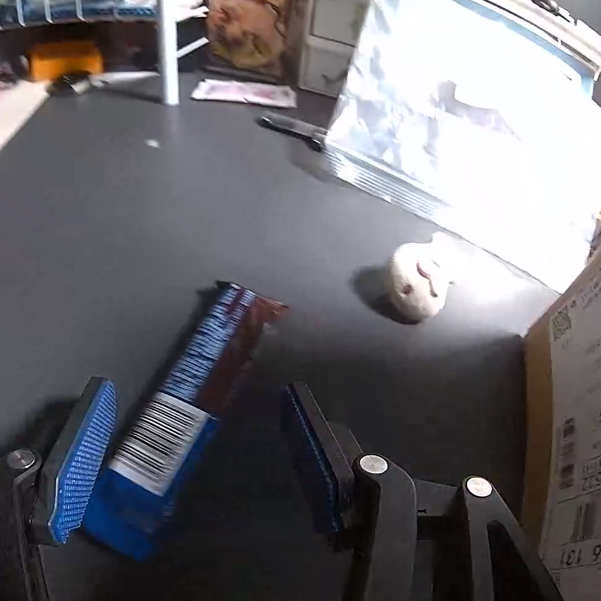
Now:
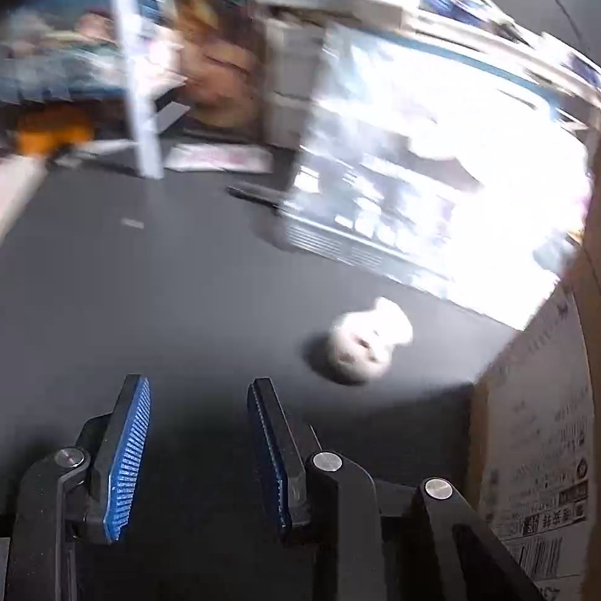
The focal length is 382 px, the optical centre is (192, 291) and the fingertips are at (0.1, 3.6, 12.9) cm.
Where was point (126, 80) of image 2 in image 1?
[159, 3]
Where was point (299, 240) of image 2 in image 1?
[340, 171]
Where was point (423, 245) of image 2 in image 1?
[466, 190]
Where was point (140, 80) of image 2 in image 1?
[172, 6]
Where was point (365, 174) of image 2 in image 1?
[410, 114]
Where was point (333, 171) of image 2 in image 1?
[377, 107]
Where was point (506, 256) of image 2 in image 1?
[546, 218]
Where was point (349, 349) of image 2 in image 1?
[410, 278]
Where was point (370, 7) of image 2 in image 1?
out of view
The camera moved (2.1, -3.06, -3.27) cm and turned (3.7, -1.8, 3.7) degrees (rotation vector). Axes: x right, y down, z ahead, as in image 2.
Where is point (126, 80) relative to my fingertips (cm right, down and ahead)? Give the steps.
In image 1: (159, 3)
Lens distortion: too large to triangulate
Depth ≈ 25.8 cm
Right of the camera ≈ -5.1 cm
Down from the camera ≈ -16.2 cm
Offset = (right, down, depth) − fingertips = (-5.1, -16.2, 25.8) − (0.1, 3.6, 12.9) = (-5.2, -19.8, 12.9) cm
Between the fingers? no
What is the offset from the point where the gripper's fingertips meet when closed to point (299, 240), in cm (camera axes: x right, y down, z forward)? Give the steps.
In image 1: (340, 171)
Lens distortion: too large to triangulate
Depth ≈ 24.7 cm
Right of the camera ≈ 7.1 cm
Down from the camera ≈ -3.4 cm
Offset = (right, down, depth) − fingertips = (7.1, -3.4, 24.7) − (0.1, 3.6, 12.9) = (7.0, -7.0, 11.8) cm
Between the fingers? no
